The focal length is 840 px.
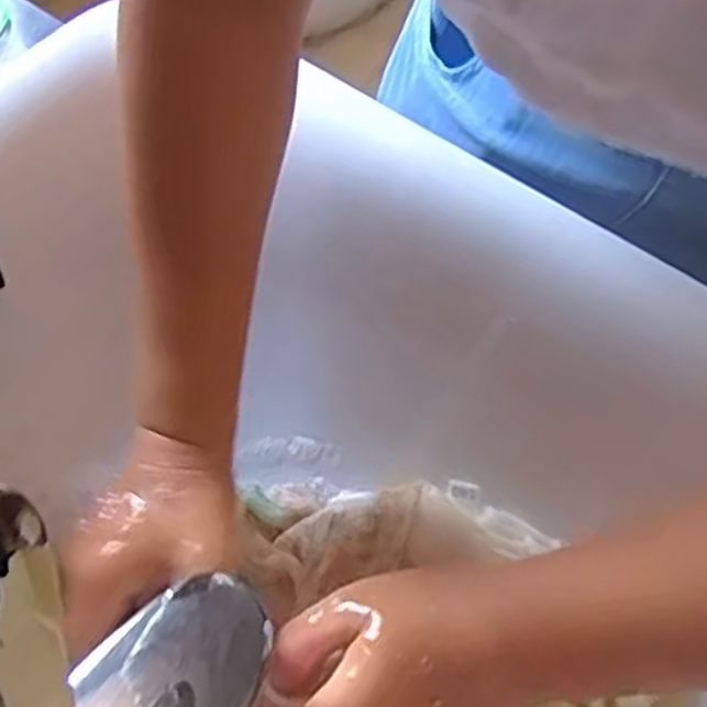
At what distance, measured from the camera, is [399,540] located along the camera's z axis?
398 millimetres

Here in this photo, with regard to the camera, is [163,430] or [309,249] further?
[309,249]

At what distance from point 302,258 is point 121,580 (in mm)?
184

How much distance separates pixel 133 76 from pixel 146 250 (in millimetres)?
70

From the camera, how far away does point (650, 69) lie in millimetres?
264

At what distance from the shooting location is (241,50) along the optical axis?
0.32 metres

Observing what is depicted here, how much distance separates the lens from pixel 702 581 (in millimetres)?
307

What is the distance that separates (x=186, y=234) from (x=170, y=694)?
17.4 cm

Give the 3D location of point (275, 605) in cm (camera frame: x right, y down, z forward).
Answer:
(-3.9, 11.5, 40.4)

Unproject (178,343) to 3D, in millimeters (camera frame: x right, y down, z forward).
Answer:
(-75, -5, 351)

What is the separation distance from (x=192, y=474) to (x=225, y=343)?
5.7 centimetres

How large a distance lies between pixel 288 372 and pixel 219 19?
189 mm

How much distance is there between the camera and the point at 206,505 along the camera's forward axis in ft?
1.15

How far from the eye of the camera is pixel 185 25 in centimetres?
30.5

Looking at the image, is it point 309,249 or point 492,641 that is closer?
point 492,641

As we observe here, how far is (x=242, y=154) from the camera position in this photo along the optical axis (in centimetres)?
34.6

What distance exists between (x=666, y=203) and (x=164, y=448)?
0.26 meters

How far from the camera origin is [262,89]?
339mm

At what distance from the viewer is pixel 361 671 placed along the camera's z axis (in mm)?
332

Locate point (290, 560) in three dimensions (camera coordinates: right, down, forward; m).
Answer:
(-0.032, 0.097, 0.412)
